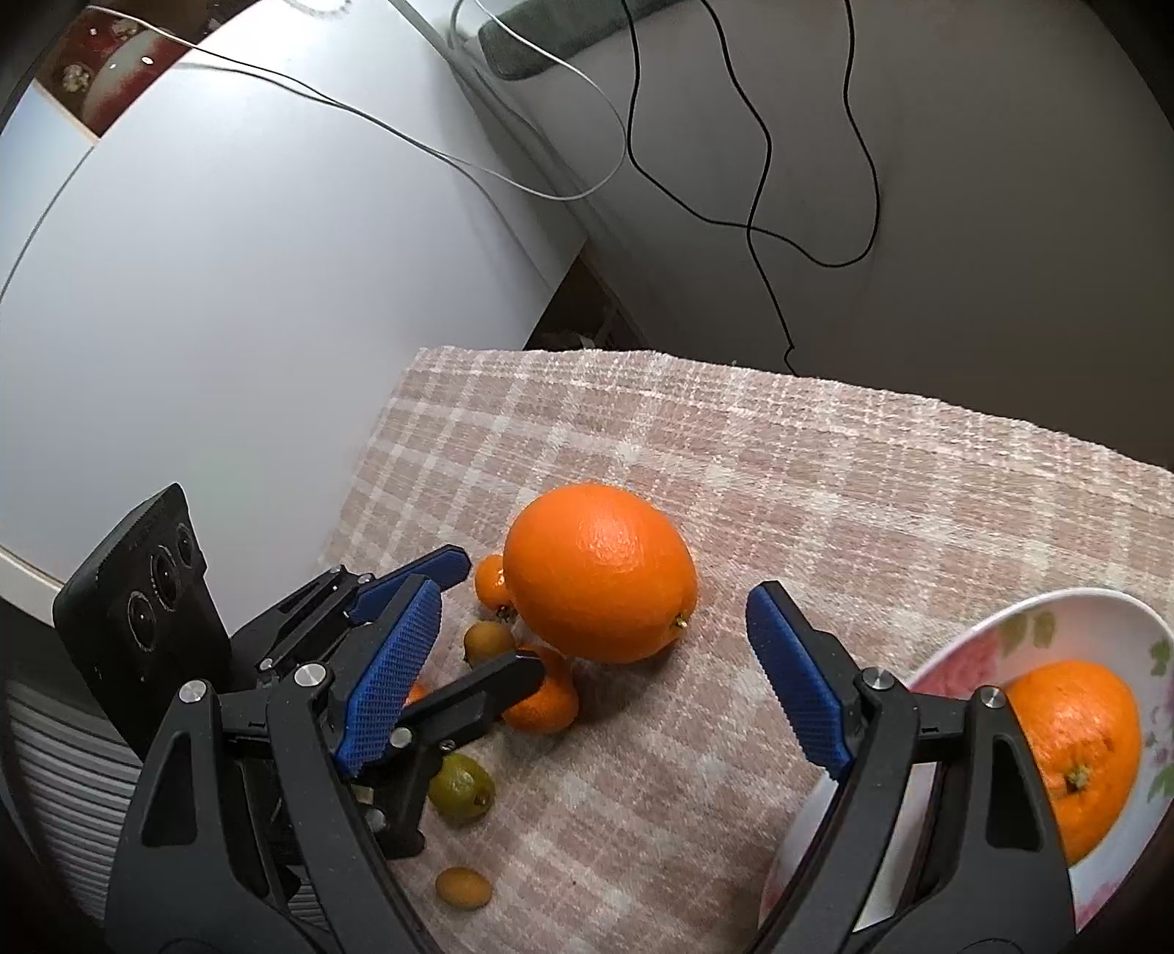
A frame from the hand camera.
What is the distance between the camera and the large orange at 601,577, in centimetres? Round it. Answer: The distance from the camera to the large orange at 601,577 is 14 cm.
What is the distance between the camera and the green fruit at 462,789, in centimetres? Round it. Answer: The distance from the camera to the green fruit at 462,789 is 16 cm.
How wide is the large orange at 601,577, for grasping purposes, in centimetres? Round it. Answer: The estimated width of the large orange at 601,577 is 7 cm.
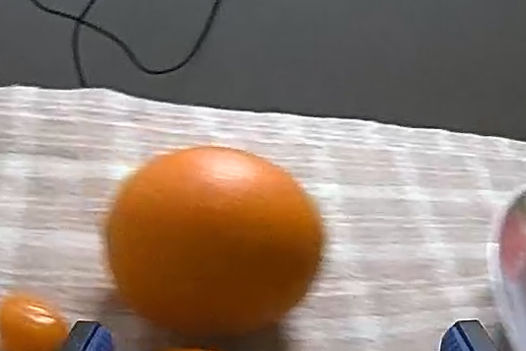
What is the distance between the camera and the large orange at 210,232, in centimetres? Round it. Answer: The distance from the camera to the large orange at 210,232 is 18 cm.
